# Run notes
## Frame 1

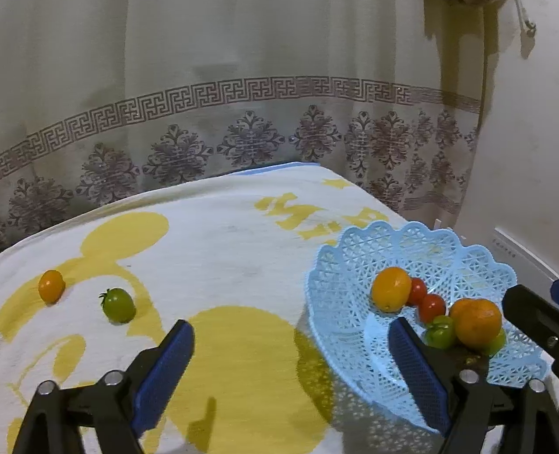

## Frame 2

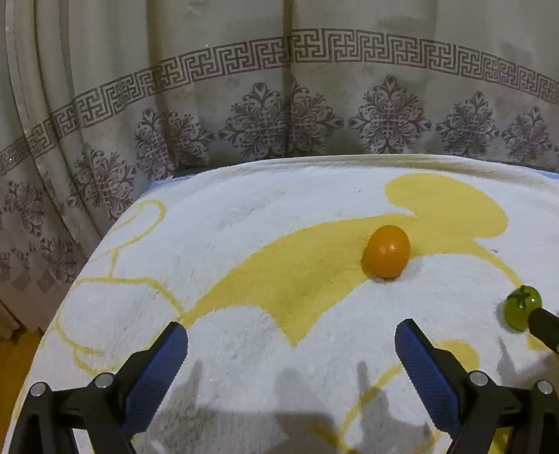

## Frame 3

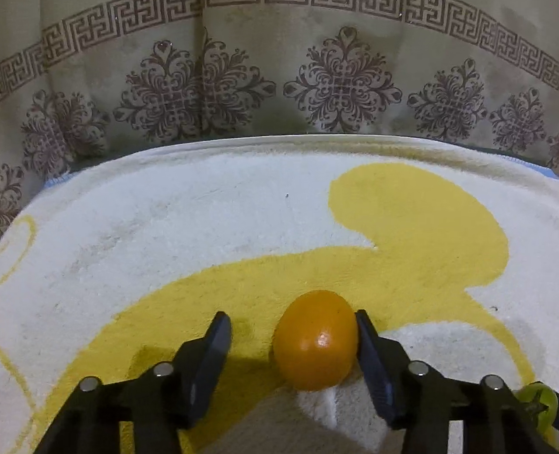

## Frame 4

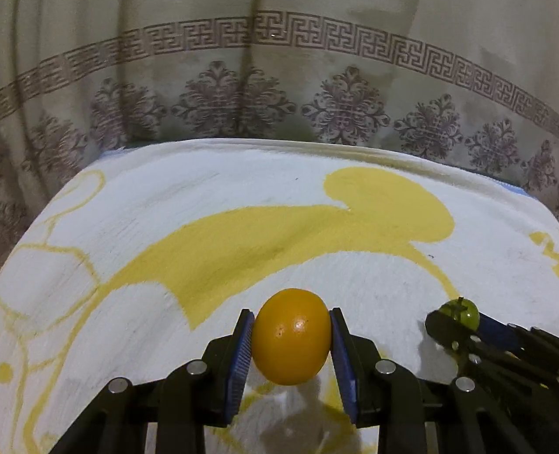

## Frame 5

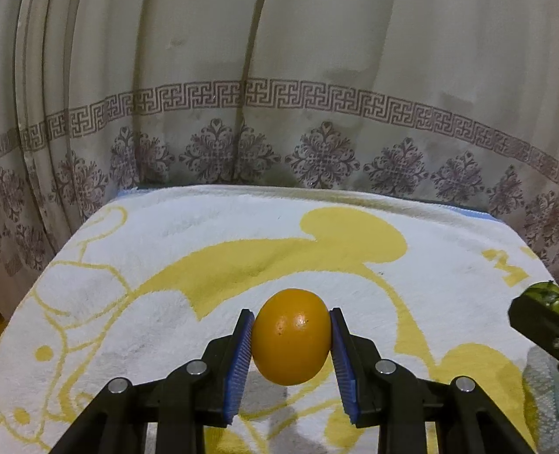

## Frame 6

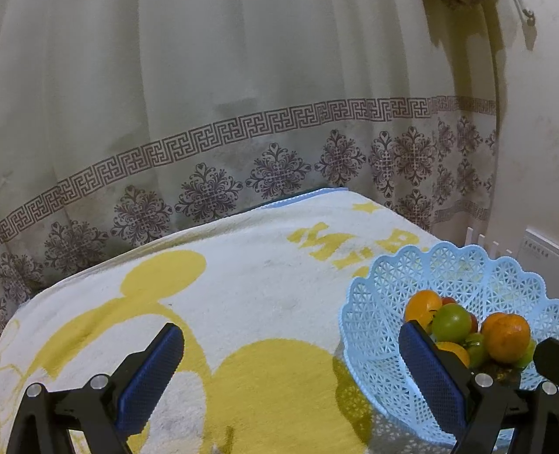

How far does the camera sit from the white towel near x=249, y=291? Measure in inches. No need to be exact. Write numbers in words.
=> thirteen inches
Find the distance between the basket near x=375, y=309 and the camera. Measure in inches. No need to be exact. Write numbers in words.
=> nine inches
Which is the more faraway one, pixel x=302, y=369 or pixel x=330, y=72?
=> pixel x=330, y=72
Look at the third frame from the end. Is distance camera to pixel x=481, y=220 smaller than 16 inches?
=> yes
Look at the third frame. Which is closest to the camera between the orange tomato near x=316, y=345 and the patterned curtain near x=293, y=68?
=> the orange tomato
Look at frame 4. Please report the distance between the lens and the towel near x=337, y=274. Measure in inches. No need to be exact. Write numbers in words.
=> eight inches
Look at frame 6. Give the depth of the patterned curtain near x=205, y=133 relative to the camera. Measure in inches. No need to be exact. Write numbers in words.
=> nineteen inches
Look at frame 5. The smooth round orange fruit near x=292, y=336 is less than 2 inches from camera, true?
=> no
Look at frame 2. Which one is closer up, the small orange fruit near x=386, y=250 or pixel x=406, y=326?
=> pixel x=406, y=326
